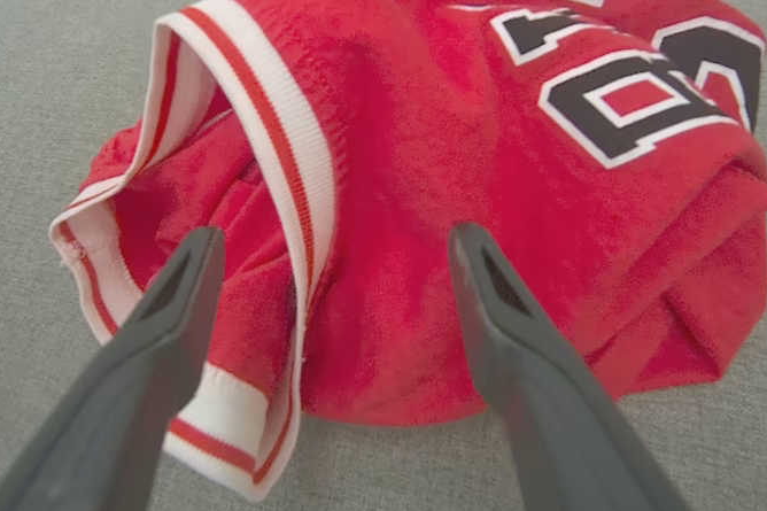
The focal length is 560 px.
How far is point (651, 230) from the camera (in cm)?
12.8
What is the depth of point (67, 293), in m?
0.217
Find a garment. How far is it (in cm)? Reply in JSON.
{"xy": [493, 91], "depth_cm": 14.1}
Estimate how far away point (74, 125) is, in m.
0.273
